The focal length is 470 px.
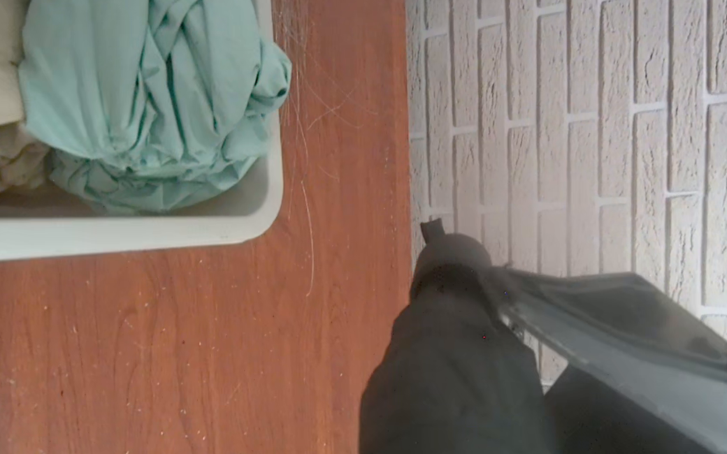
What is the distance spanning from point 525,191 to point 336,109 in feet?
1.004

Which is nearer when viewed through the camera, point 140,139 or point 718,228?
point 140,139

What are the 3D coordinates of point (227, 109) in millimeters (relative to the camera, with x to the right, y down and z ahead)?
(-56, -47, 232)

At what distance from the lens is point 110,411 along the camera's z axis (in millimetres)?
357

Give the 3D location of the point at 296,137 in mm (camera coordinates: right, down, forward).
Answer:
(-63, -84, 530)

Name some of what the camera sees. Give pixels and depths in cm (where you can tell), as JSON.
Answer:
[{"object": "teal umbrella", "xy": [147, 63], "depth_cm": 22.8}, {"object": "box", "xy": [96, 237], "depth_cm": 20.7}, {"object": "folded black umbrella", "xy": [460, 426]}]

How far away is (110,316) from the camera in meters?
0.363

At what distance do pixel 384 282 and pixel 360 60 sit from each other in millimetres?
274

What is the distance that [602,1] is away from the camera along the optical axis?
635 millimetres

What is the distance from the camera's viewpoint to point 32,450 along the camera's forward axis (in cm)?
31.9

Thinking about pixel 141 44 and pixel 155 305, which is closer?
pixel 141 44

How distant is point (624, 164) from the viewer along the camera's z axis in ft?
2.013

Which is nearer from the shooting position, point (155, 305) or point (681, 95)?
point (155, 305)

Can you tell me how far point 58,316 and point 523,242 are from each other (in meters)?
0.566

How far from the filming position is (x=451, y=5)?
0.768 meters

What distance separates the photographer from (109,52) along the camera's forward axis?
0.744 feet

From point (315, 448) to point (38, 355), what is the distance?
28.9 cm

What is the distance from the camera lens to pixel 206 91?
235 millimetres
